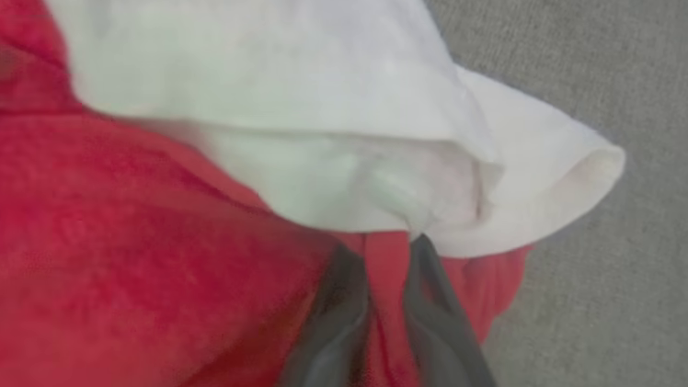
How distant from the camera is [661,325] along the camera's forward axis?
123mm

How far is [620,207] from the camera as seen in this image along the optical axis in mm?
129

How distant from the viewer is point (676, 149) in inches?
5.40

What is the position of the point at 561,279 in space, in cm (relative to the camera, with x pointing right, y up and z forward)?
(6.1, -2.5, 12.1)

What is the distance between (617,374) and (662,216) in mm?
52

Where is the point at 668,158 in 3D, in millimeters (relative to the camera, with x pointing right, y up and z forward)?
(106, 12, 136)

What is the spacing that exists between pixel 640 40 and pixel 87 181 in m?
0.167

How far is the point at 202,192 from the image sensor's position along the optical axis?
105 millimetres

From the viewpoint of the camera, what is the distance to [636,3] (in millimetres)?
146

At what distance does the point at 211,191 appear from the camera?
10.5 cm

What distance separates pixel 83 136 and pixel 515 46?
0.387 feet

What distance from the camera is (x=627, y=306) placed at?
0.402 ft

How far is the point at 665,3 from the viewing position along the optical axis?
0.148 meters

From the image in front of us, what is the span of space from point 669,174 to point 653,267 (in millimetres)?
32

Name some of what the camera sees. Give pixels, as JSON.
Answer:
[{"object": "white sleeve", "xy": [258, 62]}]

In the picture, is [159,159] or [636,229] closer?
[159,159]
